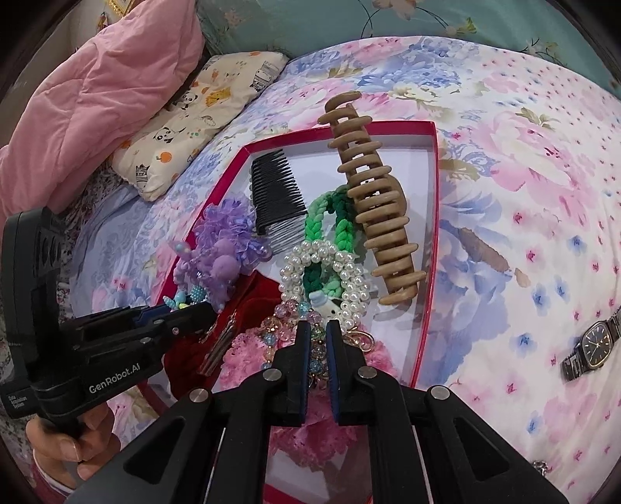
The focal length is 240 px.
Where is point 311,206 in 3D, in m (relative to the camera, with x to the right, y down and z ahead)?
(-0.003, -0.043, 0.167)

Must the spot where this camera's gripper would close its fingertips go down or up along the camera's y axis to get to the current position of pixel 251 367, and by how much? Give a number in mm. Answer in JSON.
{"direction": "down", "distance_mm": 21}

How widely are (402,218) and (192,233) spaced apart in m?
0.188

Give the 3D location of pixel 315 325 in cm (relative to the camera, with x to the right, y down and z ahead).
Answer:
(0.0, 3.1, 12.2)

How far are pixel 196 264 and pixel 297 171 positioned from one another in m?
0.133

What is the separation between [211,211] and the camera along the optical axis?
0.190m

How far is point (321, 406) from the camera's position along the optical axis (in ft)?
0.312

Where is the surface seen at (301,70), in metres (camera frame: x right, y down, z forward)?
(-0.029, -0.402, 0.370)

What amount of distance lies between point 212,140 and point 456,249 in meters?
0.451

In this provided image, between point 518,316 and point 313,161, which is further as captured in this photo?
point 313,161

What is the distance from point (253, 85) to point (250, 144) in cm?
29.1

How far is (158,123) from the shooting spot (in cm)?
37.7

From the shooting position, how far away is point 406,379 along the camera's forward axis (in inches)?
4.33

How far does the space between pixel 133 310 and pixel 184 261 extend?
2.36 inches

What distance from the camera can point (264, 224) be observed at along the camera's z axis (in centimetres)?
19.0

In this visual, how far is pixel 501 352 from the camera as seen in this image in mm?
97

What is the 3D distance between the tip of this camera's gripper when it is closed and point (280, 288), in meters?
0.038

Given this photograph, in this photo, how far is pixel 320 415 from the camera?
92 mm

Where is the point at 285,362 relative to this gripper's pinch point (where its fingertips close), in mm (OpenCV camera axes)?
(-13, 1, -42)

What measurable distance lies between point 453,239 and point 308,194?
125mm

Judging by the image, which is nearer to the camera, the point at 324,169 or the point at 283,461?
the point at 283,461

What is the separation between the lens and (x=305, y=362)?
0.284 ft

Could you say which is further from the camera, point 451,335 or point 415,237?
point 415,237

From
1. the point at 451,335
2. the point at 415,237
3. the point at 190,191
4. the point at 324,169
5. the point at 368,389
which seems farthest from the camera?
the point at 190,191

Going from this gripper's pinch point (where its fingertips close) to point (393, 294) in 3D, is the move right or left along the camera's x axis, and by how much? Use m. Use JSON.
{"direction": "right", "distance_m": 0.039}

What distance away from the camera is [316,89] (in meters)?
0.315

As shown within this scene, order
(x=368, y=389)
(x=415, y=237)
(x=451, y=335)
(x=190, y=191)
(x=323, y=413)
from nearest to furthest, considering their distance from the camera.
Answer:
(x=368, y=389), (x=323, y=413), (x=451, y=335), (x=415, y=237), (x=190, y=191)
